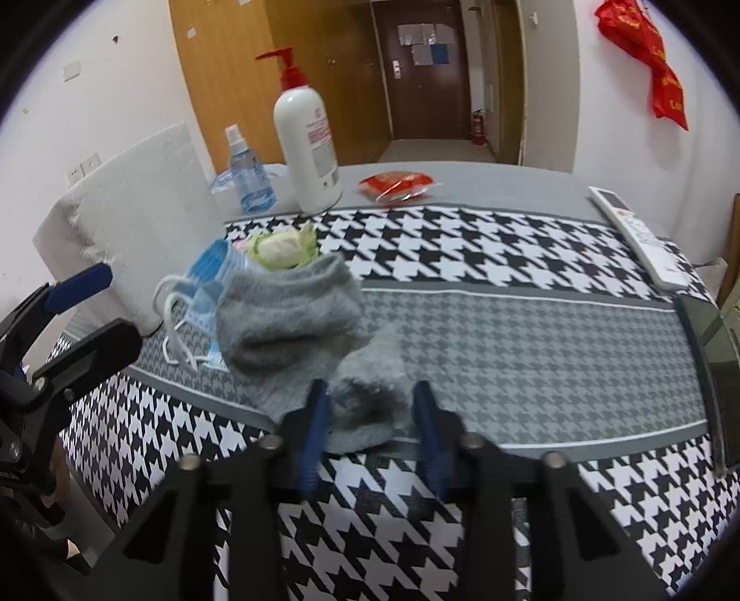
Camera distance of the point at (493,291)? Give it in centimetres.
18.5
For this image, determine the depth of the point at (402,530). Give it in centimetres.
9.8
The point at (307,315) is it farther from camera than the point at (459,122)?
No
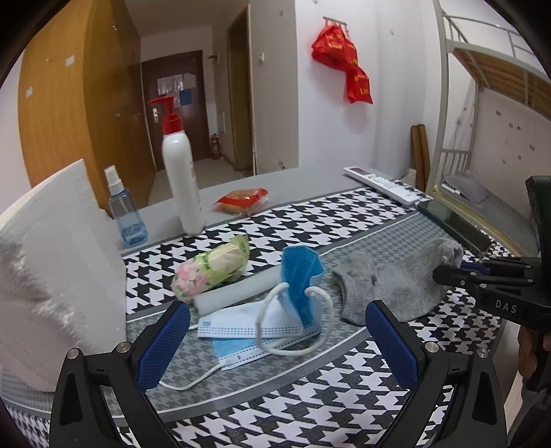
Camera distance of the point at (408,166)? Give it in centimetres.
188.0
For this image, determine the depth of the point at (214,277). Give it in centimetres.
19.8
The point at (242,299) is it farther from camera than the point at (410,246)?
No
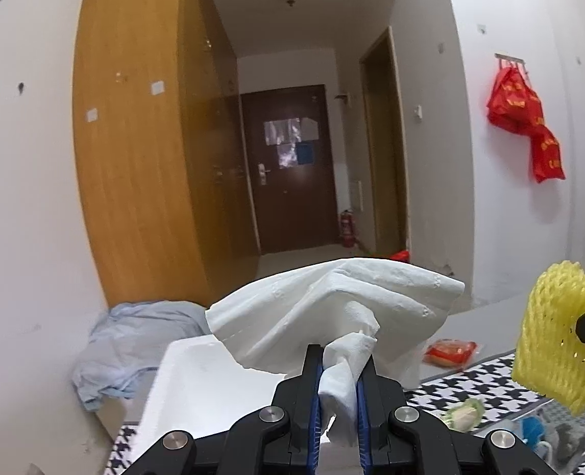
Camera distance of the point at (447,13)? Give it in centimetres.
111.5
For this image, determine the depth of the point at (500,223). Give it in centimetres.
129.3
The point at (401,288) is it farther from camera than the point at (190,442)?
Yes
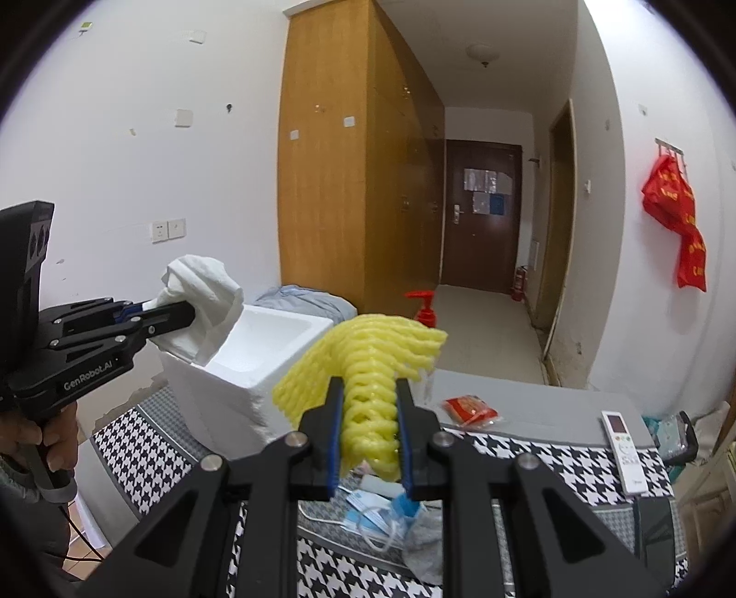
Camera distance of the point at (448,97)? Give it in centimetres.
263.6
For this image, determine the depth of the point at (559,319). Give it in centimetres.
171.6
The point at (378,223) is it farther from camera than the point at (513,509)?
Yes
